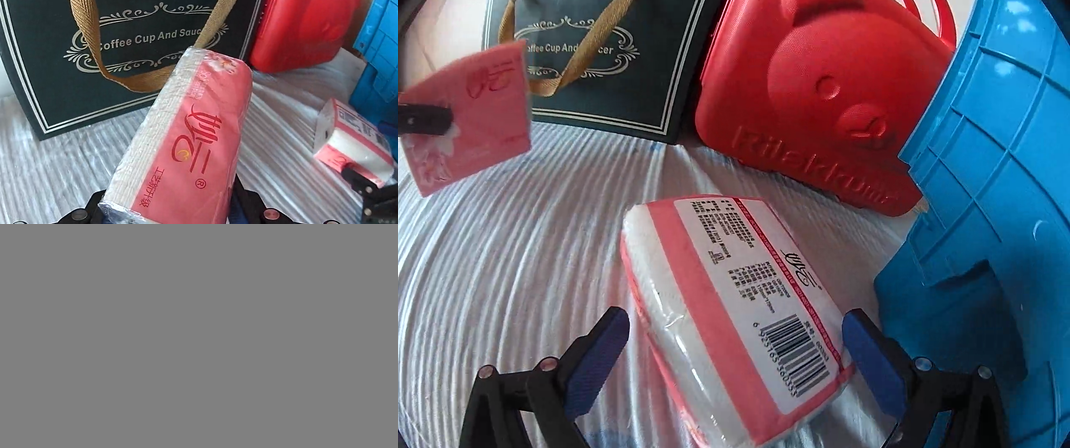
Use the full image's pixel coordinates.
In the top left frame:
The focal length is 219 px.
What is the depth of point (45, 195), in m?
0.166
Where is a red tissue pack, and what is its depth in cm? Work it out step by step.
Position in the image: (198, 142)
Edge pixels: (135, 133), (236, 171)
Size in pixels = sqrt((236 - 135)**2 + (171 - 133)**2) = 108 px
Physical size ~ 4.6 cm
Distance from the camera = focal length * physical size / size in pixels = 219 * 4.6 / 108 = 9.3 cm
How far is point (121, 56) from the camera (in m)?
0.187
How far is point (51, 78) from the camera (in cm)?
16.4
